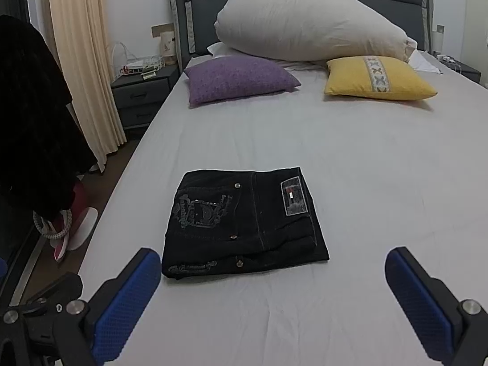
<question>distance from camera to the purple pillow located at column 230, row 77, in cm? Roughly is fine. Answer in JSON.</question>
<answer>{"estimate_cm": 101}</answer>
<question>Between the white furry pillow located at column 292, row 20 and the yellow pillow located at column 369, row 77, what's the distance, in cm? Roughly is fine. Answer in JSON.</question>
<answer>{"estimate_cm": 58}</answer>
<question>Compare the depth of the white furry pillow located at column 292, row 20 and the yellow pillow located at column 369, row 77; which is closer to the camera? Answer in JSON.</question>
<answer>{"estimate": "yellow pillow"}</answer>
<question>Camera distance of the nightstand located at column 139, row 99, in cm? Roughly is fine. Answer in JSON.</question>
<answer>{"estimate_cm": 187}</answer>
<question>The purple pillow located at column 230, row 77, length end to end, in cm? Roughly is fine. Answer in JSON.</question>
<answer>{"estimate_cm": 39}</answer>
